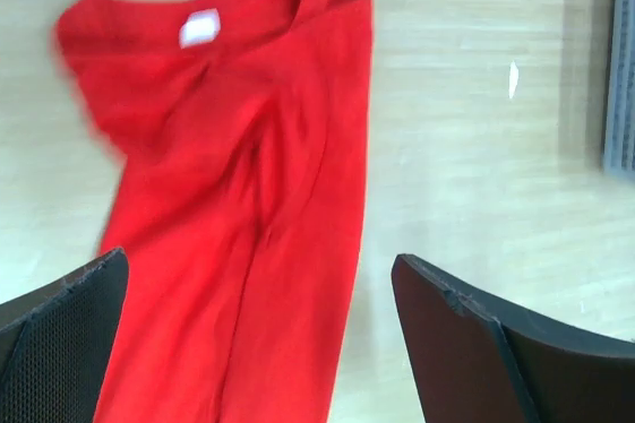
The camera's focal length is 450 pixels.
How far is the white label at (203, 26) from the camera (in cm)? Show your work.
Real size ≈ 3.3 cm
Endpoints: (180, 32), (220, 22)
Size in the image = √((220 − 180)² + (32 − 22)²) = 41 px
Depth = focal length × real size / size in the image = 450 × 3.3 / 41 = 36.2 cm
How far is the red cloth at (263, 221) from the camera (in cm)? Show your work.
Real size ≈ 22.7 cm
Endpoints: (109, 221), (361, 221)
Size in the image = 361 − 109 = 252 px
Depth = focal length × real size / size in the image = 450 × 22.7 / 252 = 40.5 cm
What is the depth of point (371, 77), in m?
0.412
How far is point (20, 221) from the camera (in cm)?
34.1
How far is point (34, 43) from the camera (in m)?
0.328
